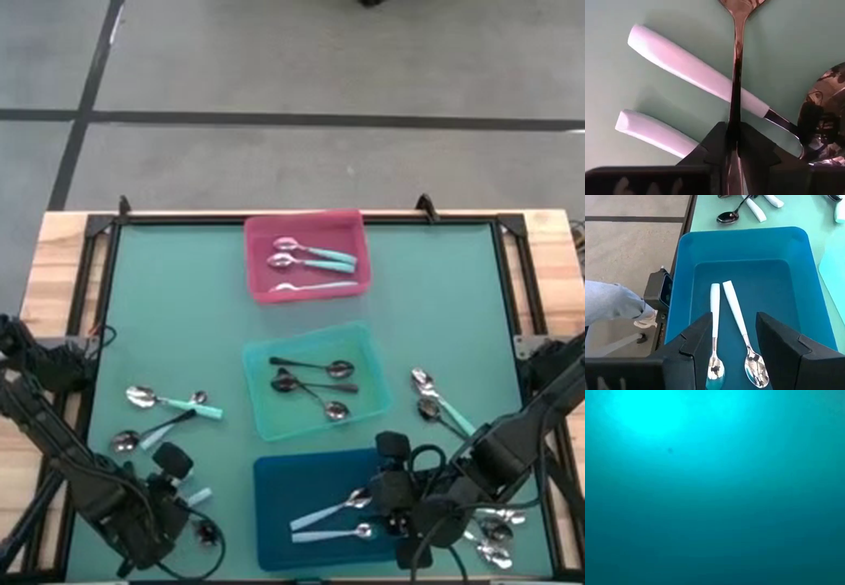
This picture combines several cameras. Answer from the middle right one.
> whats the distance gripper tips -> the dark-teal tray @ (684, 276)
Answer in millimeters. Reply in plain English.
Around 180 mm to the dark-teal tray @ (684, 276).
